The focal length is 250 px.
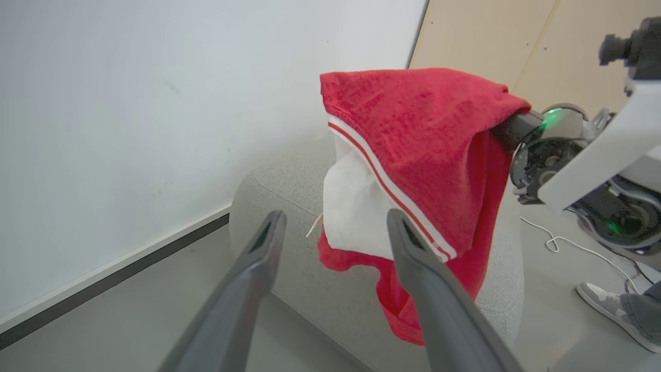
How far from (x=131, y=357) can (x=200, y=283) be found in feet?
0.652

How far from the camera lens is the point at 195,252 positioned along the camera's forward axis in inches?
28.13

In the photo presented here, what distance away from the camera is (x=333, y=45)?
34.74 inches

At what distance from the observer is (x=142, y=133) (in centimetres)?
50.6

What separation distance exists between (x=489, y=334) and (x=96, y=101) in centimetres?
60.9

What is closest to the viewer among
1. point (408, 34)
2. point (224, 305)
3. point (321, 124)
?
point (224, 305)

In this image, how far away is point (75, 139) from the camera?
417mm

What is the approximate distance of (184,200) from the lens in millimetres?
656

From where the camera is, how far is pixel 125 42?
0.418 m

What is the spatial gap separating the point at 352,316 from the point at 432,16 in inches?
60.56

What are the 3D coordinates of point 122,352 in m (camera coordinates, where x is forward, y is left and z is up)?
(0.479, 0.418, -0.311)

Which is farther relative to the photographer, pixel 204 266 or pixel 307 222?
pixel 204 266

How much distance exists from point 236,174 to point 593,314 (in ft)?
4.177

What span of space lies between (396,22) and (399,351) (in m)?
1.356

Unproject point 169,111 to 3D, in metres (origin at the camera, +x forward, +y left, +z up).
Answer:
(0.532, 0.347, 0.183)

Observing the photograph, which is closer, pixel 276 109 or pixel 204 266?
pixel 204 266

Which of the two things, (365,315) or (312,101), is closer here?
(365,315)

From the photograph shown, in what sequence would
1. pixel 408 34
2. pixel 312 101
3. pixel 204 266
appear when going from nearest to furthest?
pixel 204 266 → pixel 312 101 → pixel 408 34

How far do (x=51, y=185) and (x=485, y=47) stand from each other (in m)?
1.664

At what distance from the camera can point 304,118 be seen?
3.048ft

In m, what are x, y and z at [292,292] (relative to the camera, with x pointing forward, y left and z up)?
(0.493, 0.077, -0.187)

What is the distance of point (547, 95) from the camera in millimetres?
1108

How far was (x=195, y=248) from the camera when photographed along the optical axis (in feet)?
2.382
